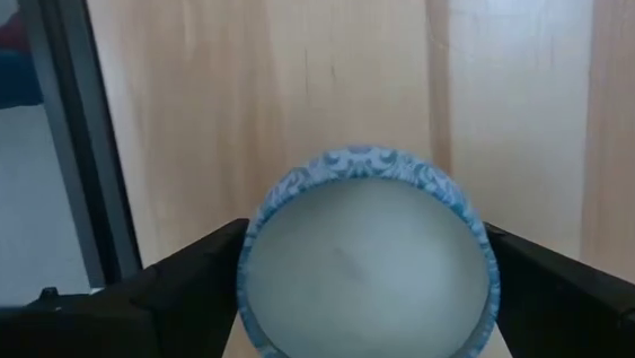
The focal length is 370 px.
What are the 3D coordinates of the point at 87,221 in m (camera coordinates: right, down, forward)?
(-0.077, 0.014, 0.123)

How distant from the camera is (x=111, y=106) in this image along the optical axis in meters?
0.113

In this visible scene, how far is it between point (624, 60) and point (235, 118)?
108mm

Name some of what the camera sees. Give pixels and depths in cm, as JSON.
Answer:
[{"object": "blue-patterned candle", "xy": [368, 268], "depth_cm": 8.5}]

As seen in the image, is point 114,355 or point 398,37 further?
point 398,37

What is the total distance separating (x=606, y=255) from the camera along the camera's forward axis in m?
0.106

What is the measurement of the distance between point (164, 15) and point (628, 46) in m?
0.127

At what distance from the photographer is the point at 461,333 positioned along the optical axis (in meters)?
0.085

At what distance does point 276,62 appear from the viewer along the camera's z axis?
0.104 metres

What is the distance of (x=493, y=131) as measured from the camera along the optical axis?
0.102 metres

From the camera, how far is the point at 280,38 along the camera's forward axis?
4.03 inches

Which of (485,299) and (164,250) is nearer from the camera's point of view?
(485,299)

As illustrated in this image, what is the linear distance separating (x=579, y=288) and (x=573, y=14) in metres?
0.072

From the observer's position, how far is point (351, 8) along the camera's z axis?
98 mm

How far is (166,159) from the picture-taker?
0.376 ft

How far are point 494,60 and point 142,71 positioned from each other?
10.1 centimetres

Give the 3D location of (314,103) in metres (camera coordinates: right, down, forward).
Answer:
(-0.001, -0.022, 0.106)

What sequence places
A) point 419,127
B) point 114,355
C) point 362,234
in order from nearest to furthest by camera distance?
1. point 114,355
2. point 362,234
3. point 419,127
